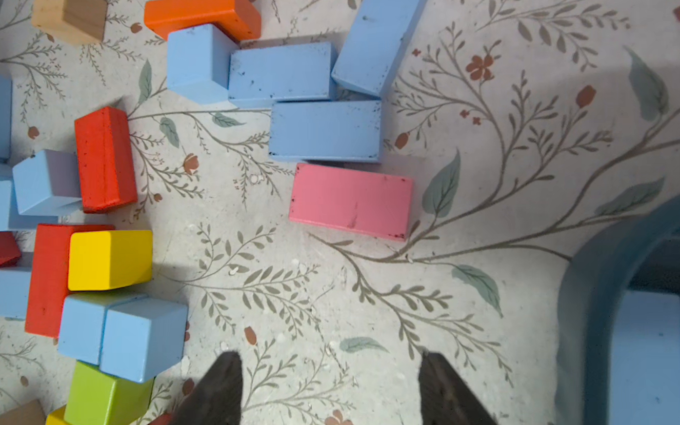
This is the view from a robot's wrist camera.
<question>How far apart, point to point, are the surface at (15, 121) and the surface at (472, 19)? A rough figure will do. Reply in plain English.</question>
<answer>I get 33 cm.</answer>
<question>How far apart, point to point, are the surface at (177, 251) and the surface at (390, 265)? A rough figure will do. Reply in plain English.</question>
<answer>I get 13 cm.</answer>
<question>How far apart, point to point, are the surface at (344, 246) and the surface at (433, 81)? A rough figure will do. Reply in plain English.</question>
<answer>I get 9 cm.</answer>
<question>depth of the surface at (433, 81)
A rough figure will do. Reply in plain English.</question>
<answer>Somewhere near 18 cm.</answer>
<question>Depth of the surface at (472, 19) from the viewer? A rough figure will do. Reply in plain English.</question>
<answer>Looks like 17 cm.</answer>
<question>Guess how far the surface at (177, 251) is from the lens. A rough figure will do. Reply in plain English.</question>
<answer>Close to 21 cm.</answer>
